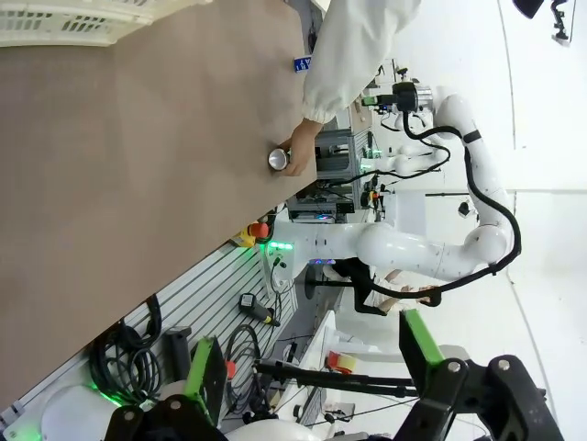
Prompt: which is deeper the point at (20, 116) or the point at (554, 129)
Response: The point at (554, 129)

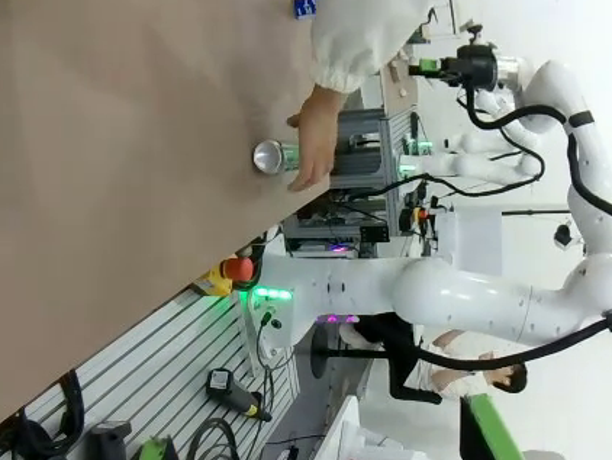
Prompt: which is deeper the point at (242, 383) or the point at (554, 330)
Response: The point at (242, 383)

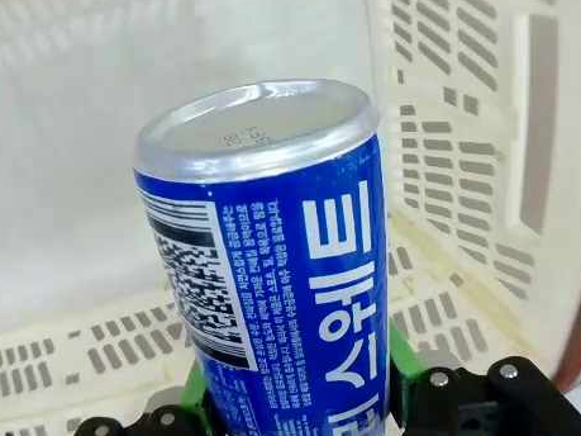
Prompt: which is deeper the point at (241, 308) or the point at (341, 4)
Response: The point at (341, 4)

